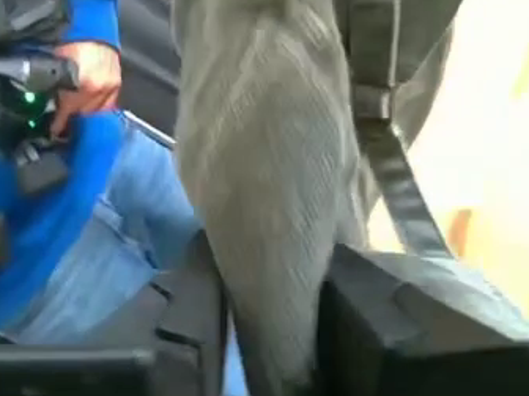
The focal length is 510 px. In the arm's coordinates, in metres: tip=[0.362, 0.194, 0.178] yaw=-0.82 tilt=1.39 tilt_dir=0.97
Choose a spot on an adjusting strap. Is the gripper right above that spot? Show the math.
Adjusting strap: pixel (383, 118)
Going straight down, the gripper lands: right of the picture
Gap right in the picture ≈ 0.021 m, after correcting for the viewing angle (in raw pixels, the point is left of the landing spot)
Gap up in the picture ≈ 0.065 m
Picture right, in the arm's axes = (cos(yaw), sin(yaw)) = (cos(-0.82), sin(-0.82)) = (0.682, -0.731)
Picture up, in the arm's axes = (-sin(yaw), cos(yaw)) = (0.731, 0.682)
Move = gap right × picture right + gap up × picture up = 0.021 × (0.682, -0.731) + 0.065 × (0.731, 0.682) = (0.062, 0.029) m
Target = tip + move = (0.362, 0.194) + (0.062, 0.029) = (0.424, 0.223) m
Length of the move = √(0.062² + 0.029²) = 0.068 m
Lined up (within 0.02 m)? 0.068 ≥ 0.02, so no
